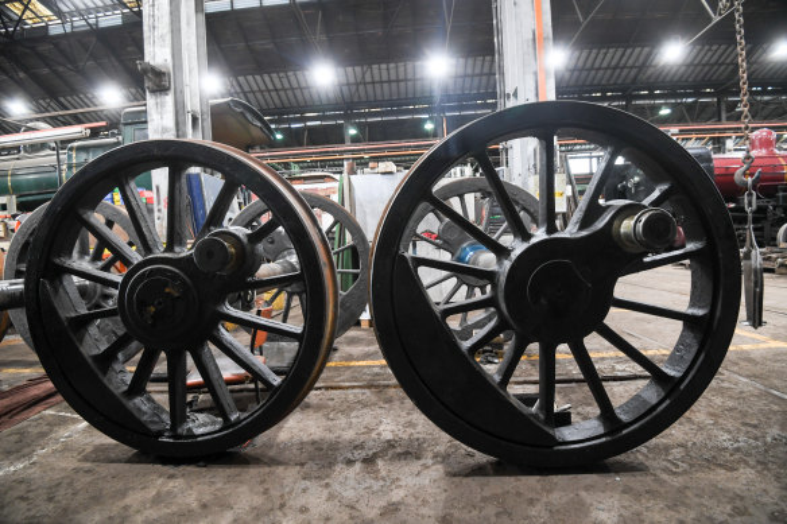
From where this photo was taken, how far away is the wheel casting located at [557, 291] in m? 1.69 m, roughly.
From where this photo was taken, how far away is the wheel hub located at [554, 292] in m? 1.69 m, roughly.
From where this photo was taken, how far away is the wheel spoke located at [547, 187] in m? 1.79 m, roughly.
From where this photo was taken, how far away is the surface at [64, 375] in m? 1.87 m, roughly.
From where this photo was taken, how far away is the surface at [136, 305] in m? 1.81 m, roughly.
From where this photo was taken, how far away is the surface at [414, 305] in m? 1.70 m, roughly.
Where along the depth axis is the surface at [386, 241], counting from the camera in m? Maybe 1.68 m.
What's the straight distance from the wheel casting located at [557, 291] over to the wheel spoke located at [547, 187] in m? The distance is about 0.44 m.
